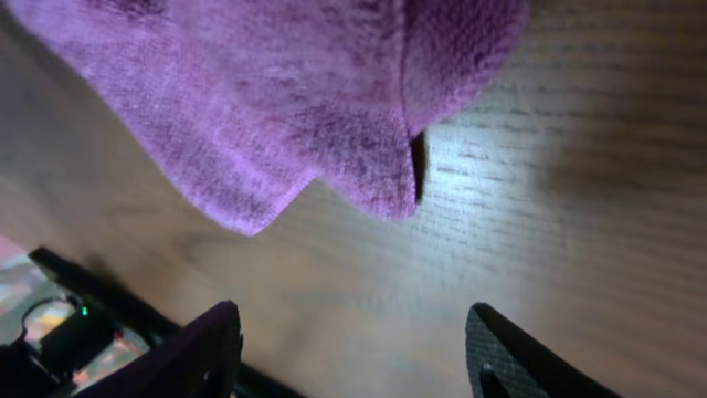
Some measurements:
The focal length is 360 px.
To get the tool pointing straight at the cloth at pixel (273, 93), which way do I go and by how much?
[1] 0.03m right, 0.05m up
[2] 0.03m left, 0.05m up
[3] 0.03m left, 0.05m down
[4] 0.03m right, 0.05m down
[2] 0.03m left, 0.05m up
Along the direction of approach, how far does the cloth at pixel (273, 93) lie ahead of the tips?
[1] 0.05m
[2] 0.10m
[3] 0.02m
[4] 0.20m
[1] 0.05m
